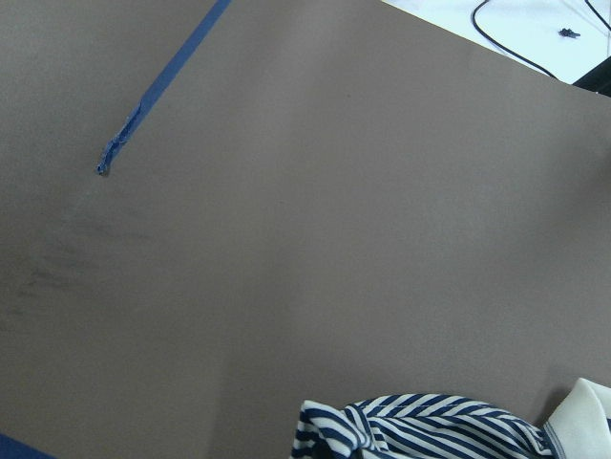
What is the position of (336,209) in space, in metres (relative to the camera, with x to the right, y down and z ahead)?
(0.020, -0.015, 0.291)

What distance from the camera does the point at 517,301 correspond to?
288 millimetres

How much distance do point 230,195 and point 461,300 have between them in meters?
0.16

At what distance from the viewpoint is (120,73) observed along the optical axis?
11.96 inches

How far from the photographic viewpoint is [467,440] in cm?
24.1

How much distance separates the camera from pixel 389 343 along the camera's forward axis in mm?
260

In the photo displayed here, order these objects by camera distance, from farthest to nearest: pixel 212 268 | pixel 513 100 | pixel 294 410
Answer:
1. pixel 513 100
2. pixel 212 268
3. pixel 294 410

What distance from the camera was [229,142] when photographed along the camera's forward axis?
0.30 metres

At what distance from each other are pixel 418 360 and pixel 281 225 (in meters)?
0.12

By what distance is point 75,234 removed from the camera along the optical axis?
9.91 inches

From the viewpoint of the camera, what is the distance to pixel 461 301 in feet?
0.92

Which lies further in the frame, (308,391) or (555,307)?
(555,307)

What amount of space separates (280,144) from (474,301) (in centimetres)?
16.3

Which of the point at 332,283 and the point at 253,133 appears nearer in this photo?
the point at 332,283

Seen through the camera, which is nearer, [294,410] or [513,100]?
[294,410]

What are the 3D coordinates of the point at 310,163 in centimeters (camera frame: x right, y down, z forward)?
(0.3, -4.7, 30.2)

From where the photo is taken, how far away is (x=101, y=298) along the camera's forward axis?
0.24 m

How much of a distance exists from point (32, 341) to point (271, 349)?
12.2 cm

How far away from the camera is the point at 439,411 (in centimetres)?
24.6

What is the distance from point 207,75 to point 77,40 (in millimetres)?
92

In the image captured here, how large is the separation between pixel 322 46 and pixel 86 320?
259 millimetres

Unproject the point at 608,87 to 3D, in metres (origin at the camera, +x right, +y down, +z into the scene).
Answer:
(0.334, -0.160, 0.487)

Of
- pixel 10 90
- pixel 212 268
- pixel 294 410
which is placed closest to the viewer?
pixel 294 410
